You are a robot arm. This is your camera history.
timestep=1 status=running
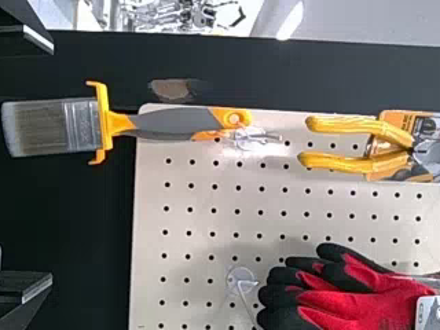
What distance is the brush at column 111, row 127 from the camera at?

about 260 millimeters

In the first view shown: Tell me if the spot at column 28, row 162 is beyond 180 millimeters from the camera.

yes

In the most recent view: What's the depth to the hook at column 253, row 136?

about 370 millimeters

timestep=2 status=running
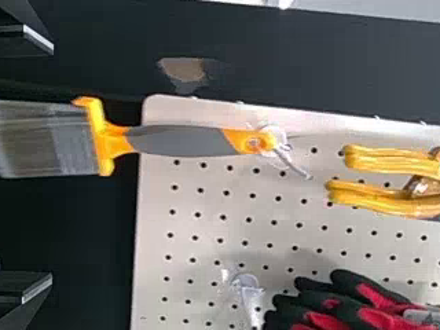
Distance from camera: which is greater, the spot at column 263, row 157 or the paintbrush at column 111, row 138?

the spot at column 263, row 157

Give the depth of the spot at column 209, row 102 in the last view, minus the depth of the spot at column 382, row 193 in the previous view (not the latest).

-83 millimeters

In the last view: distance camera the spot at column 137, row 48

about 337 millimeters

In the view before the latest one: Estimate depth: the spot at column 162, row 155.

about 361 millimeters

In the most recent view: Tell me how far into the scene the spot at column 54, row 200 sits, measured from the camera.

about 374 millimeters

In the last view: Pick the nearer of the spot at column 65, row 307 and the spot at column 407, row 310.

the spot at column 407, row 310

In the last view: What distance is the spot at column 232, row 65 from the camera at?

about 344 millimeters

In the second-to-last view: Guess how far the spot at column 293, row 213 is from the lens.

about 380 millimeters

